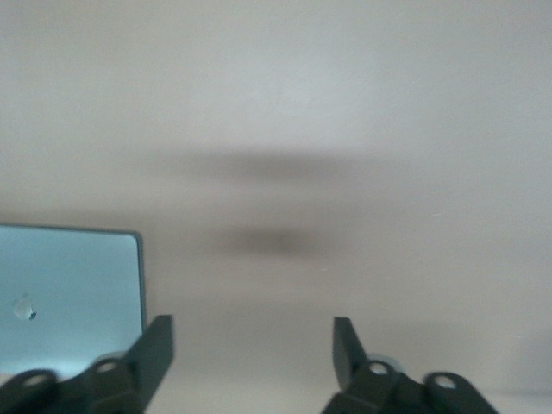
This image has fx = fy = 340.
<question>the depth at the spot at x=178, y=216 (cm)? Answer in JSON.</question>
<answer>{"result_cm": 40.2}</answer>
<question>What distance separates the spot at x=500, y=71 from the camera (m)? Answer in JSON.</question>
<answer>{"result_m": 0.356}</answer>
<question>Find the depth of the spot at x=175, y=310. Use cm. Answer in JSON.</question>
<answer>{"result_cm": 43.0}</answer>
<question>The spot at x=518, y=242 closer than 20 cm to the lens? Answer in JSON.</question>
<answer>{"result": false}</answer>
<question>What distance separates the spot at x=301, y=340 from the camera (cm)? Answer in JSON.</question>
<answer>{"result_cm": 43.6}</answer>
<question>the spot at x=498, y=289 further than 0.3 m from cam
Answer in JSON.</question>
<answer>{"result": true}</answer>
